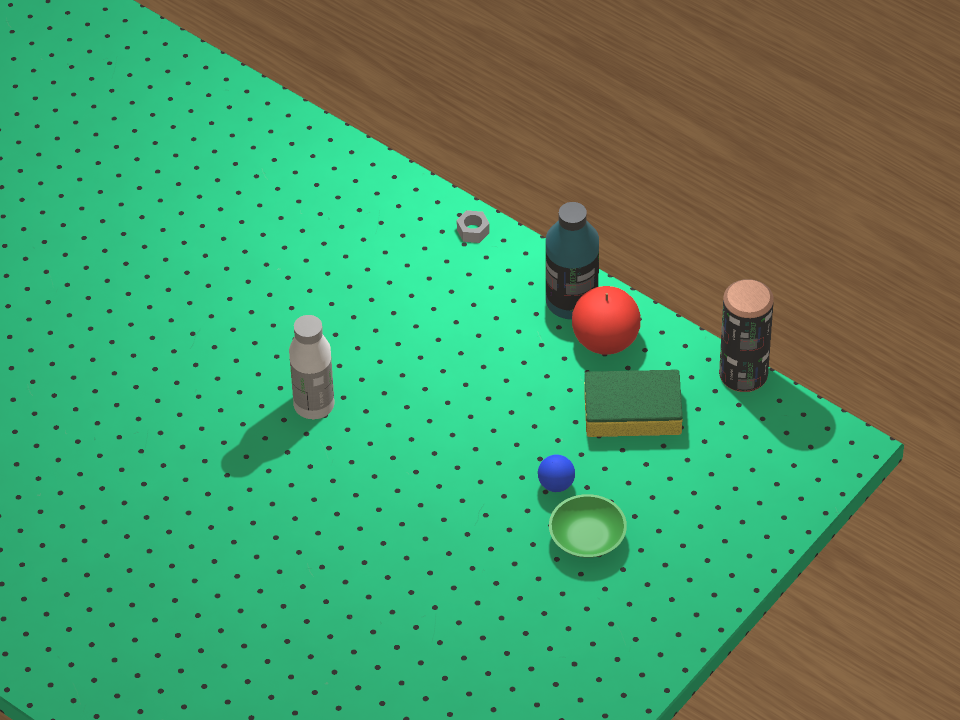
Range to the bottle located at (570, 259)?
I'd say 13.1 feet.
Tell me the distance from the camera to the can located at (746, 335).
It's 12.9 feet away.
Could you estimate how far the nut located at (473, 220) is from the camera?
About 13.6 feet.
Report the depth value at the spot at (489, 390).
It's 13.1 feet away.
quick q: the bowl located at (587, 525) under 20 feet from the cam? Return a boolean.
true
Length of the straight line joining the spot at (940, 174) and the can located at (746, 335)?
roughly 4.6 feet
